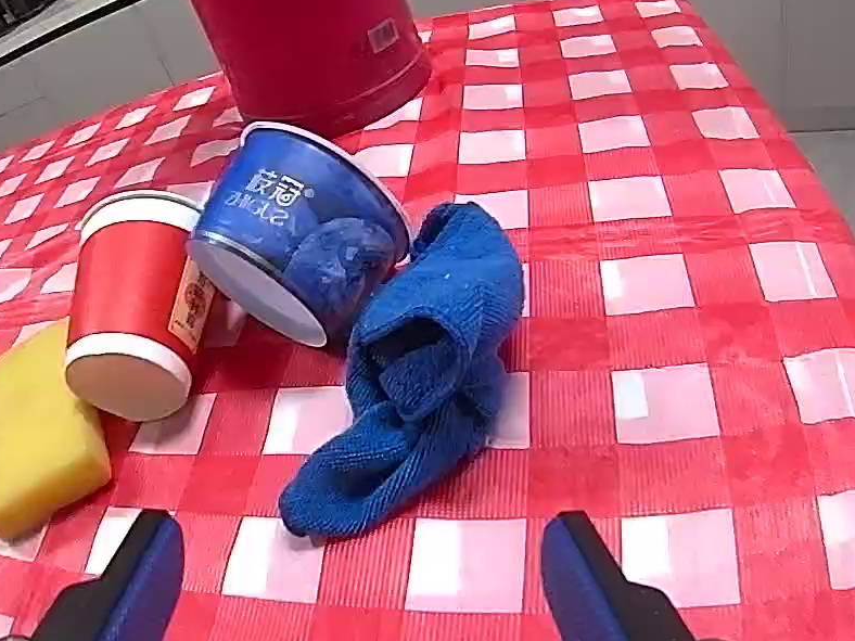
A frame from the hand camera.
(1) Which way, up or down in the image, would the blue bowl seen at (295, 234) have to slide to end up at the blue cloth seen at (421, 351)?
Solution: down
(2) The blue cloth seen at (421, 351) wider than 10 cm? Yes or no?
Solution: no
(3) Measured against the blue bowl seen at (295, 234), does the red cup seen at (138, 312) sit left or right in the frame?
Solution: left
